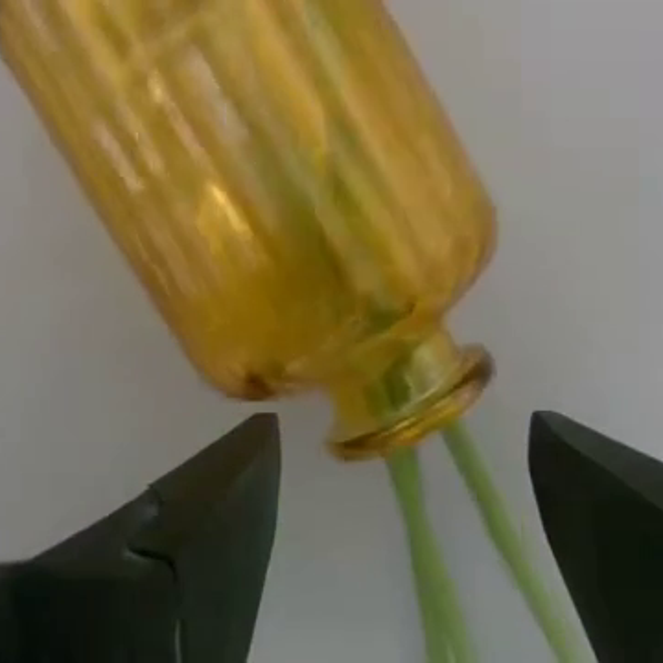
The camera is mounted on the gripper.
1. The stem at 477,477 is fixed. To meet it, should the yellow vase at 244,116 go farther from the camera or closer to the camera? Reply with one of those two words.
farther
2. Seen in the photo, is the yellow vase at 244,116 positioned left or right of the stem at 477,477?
left
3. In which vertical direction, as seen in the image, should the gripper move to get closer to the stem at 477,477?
down
